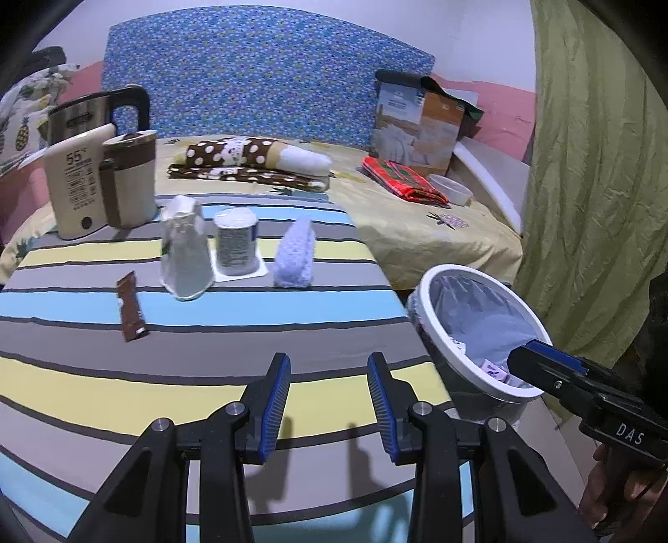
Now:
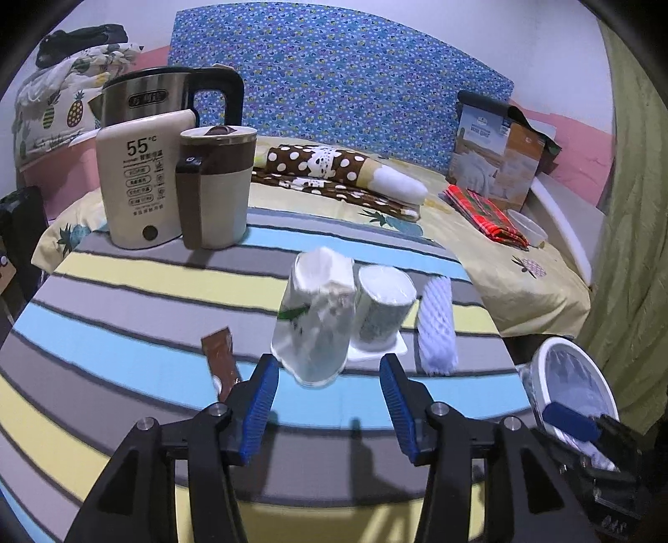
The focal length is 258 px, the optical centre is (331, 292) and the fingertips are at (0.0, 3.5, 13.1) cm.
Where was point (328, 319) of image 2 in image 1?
[177, 237]
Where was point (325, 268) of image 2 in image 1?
[176, 206]
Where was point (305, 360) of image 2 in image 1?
[174, 277]
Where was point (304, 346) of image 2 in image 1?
[172, 267]
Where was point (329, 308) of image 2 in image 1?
[175, 229]
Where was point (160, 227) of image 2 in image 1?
[93, 217]
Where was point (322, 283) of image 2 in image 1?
[172, 215]
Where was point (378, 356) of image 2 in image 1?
[241, 277]
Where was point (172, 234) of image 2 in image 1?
[103, 222]
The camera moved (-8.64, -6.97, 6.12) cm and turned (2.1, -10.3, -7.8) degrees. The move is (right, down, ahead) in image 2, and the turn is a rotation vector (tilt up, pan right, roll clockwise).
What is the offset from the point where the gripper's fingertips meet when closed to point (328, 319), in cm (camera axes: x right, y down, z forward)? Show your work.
In image 1: (177, 237)
Lens distortion: too large to triangulate
Depth ≈ 14.6 cm
Right of the camera = (x - centre x) × depth / focal length = (328 - 331) × 14.6 / 258 = -0.2 cm
Down from the camera = (y - centre y) × depth / focal length = (319 - 292) × 14.6 / 258 = 1.5 cm
Offset = (right, down, depth) - fingertips = (-0.2, 1.5, 14.6) - (0.0, 3.5, 13.1) = (-0.2, -2.0, 1.5) cm
Would closing now pinch that exact spot? no
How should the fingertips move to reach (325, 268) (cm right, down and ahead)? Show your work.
In image 1: (176, 206)
Lens distortion: too large to triangulate
Depth ≈ 15.1 cm
Right of the camera = (x - centre x) × depth / focal length = (325 - 331) × 15.1 / 258 = -0.4 cm
Down from the camera = (y - centre y) × depth / focal length = (268 - 292) × 15.1 / 258 = -1.4 cm
Offset = (right, down, depth) - fingertips = (-0.4, -1.4, 15.1) - (0.0, 3.5, 13.1) = (-0.4, -4.9, 2.0) cm
Would closing now pinch that exact spot? no
